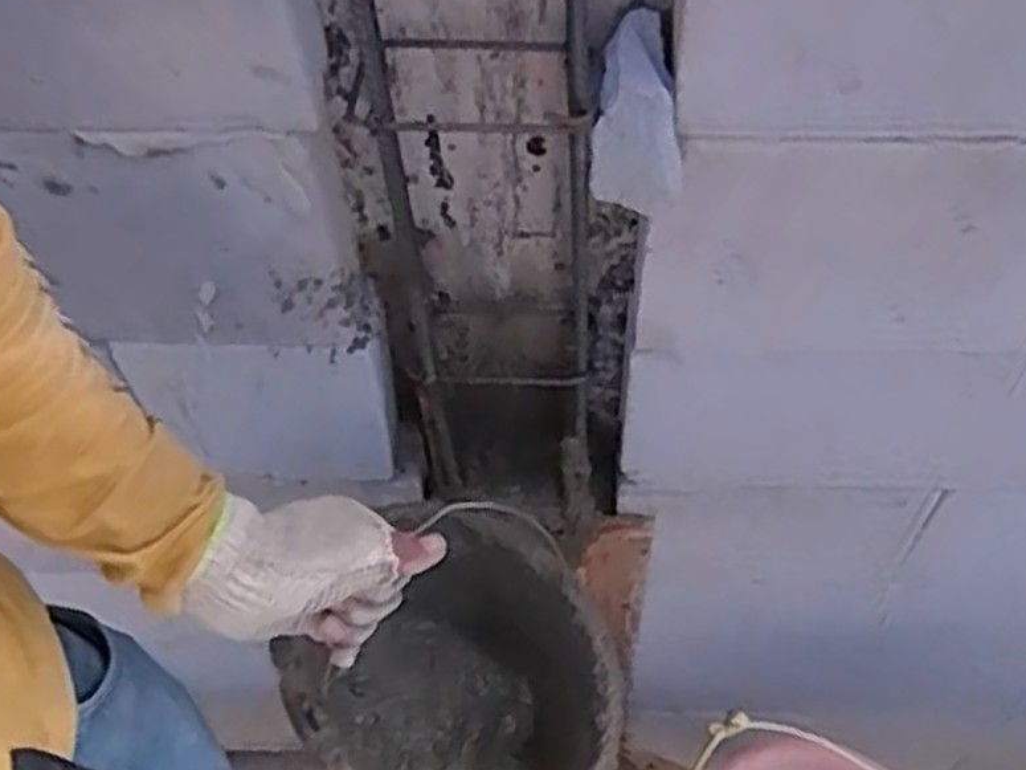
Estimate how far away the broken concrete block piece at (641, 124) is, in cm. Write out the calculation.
Endpoints: (639, 6), (639, 215)
Real size ≈ 12.4 cm
Apparent size = 215 − 6 = 209 px
Focal length ≈ 1050 px
Depth = focal length × real size / apparent size = 1050 × 12.4 / 209 = 62.3 cm
